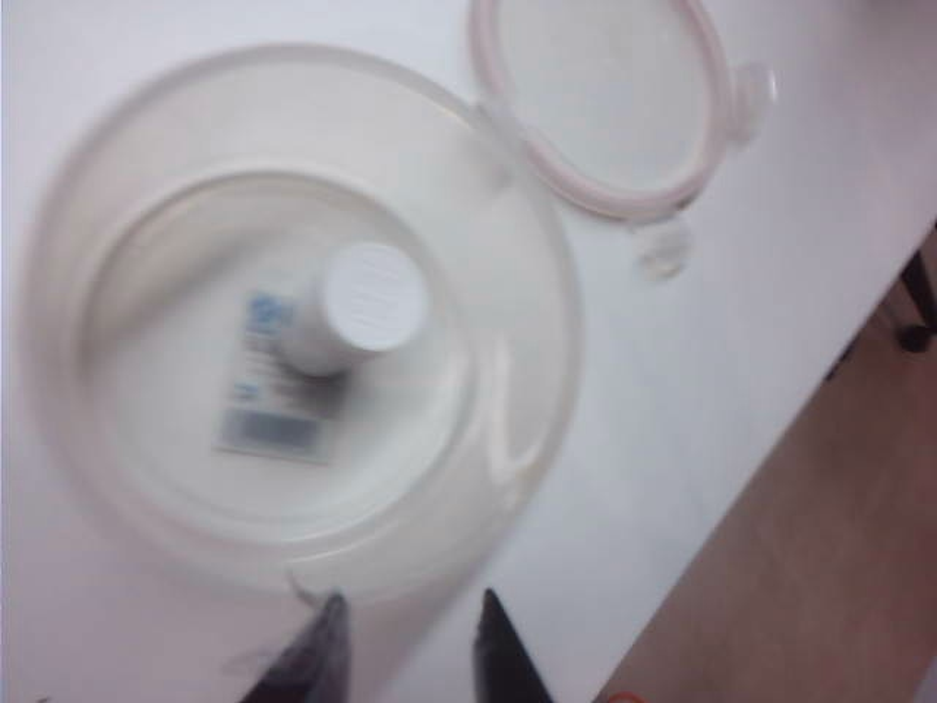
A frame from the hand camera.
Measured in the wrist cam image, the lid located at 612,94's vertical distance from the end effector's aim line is 1.2 inches up.
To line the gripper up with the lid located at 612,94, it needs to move 2.8 inches to the right.
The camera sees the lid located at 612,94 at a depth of 13.1 inches.
